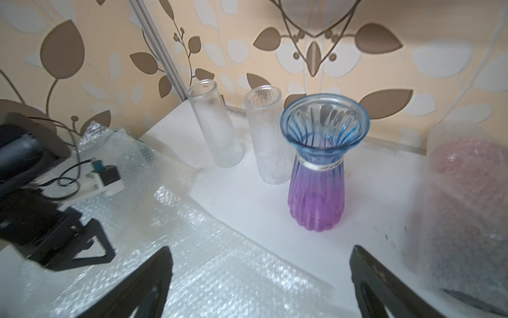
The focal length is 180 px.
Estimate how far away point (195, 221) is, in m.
0.40
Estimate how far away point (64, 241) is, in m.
0.26
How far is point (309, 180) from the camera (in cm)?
25.5
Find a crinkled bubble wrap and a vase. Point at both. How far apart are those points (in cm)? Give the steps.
Crinkled bubble wrap: pixel (231, 279), depth ≈ 31.4 cm
Vase: pixel (325, 123), depth ≈ 24.5 cm
Difference in the image plane ≈ 28.2 cm
Depth difference = 31.4 - 24.5 = 6.9 cm
Straight-line distance = √(difference in the image plane² + depth difference²) = √(28.2² + 6.9²) = 29.0 cm
